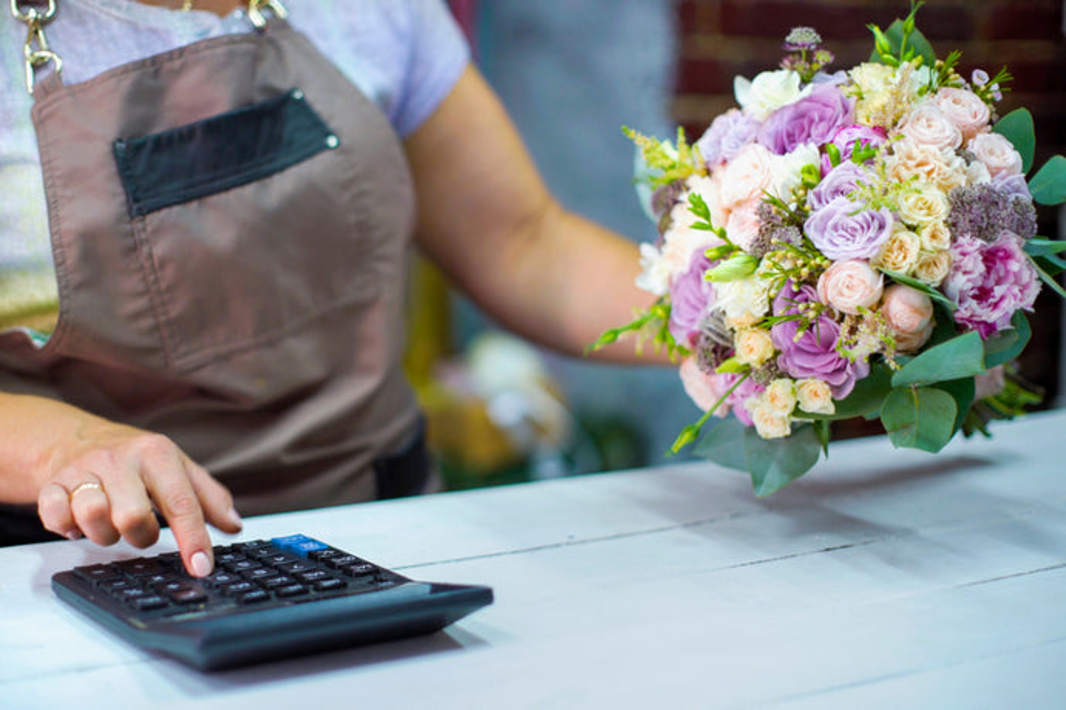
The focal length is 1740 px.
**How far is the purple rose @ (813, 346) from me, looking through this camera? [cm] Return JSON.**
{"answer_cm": 103.4}

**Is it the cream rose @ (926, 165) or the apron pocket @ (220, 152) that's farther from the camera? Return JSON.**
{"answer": "apron pocket"}

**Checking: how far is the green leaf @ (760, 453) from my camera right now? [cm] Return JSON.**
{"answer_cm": 110.1}

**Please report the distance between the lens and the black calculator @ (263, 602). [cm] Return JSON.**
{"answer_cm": 90.4}

